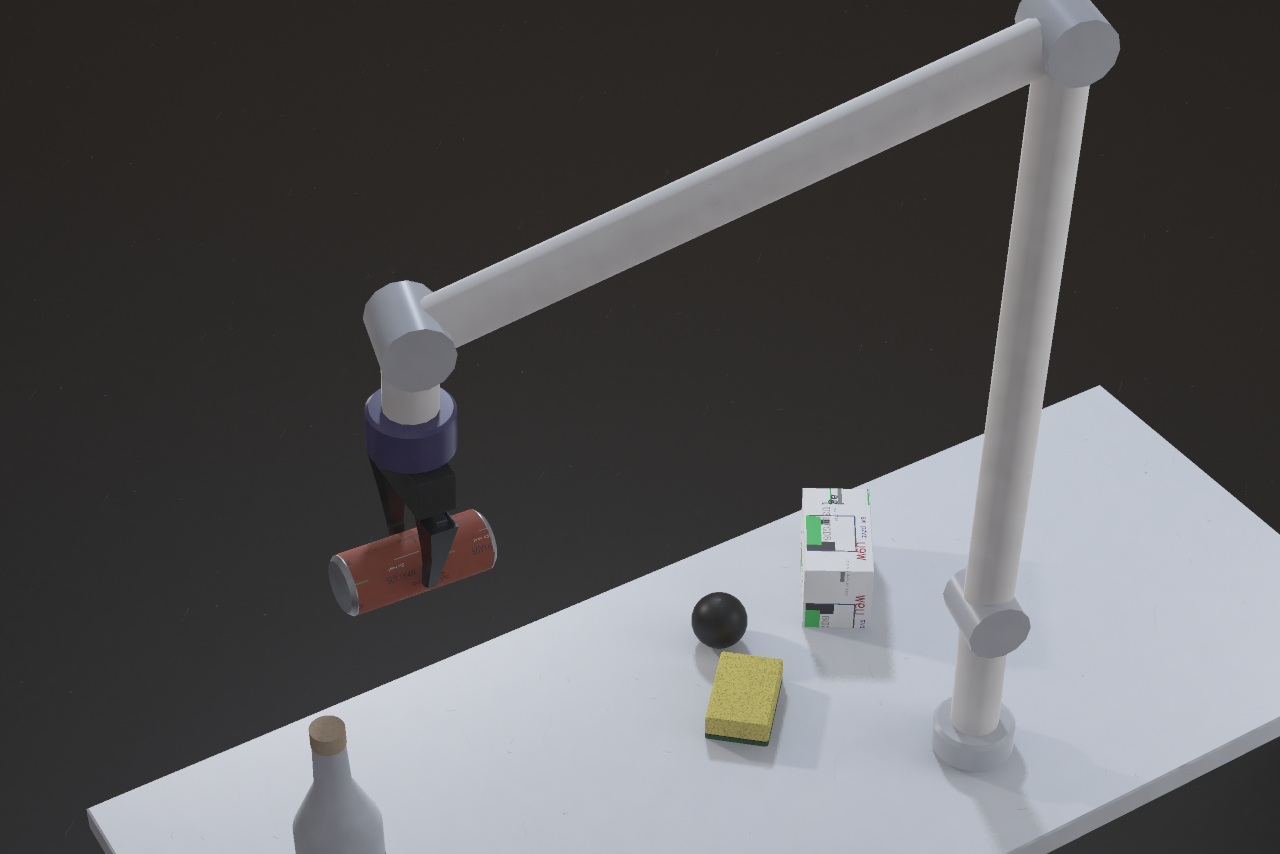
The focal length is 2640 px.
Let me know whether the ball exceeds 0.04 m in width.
Yes

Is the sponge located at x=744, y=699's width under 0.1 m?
Yes

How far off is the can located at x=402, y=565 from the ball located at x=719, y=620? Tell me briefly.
Around 0.5 m, point to point.

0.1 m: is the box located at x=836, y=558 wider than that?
No

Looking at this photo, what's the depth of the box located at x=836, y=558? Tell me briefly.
2.6 m, roughly.

